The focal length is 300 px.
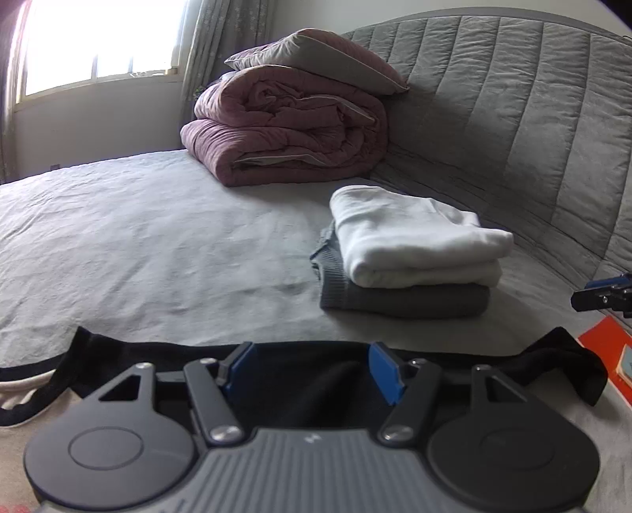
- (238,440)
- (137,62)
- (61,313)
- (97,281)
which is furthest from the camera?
(137,62)

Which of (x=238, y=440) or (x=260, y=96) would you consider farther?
(x=260, y=96)

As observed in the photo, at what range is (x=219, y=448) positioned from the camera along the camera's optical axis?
5.6 centimetres

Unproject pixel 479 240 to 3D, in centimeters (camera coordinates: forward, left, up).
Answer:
(25.4, -16.4, 3.7)

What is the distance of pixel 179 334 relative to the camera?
23.3 cm

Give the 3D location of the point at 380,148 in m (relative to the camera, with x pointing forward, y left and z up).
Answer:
(0.813, -0.207, 0.389)

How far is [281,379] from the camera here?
203 millimetres

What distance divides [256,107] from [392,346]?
2.098ft

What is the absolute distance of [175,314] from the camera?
253 millimetres

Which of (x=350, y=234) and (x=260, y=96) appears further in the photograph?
(x=260, y=96)

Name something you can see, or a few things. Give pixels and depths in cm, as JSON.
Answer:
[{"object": "quilted headboard", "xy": [514, 118], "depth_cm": 48.0}, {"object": "grey bedsheet", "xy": [158, 237], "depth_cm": 38.0}, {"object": "black fabric garment", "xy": [300, 379], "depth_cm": 20.6}, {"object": "rolled pink quilt", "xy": [288, 134], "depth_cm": 66.3}]

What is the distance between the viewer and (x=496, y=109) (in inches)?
20.16

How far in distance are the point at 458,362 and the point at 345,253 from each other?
149mm

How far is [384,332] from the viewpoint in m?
0.27

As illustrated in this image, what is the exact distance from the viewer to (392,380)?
0.10 m

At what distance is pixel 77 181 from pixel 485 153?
1.09 metres

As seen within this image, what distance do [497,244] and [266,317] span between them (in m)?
0.23

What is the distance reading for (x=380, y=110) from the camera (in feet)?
2.47
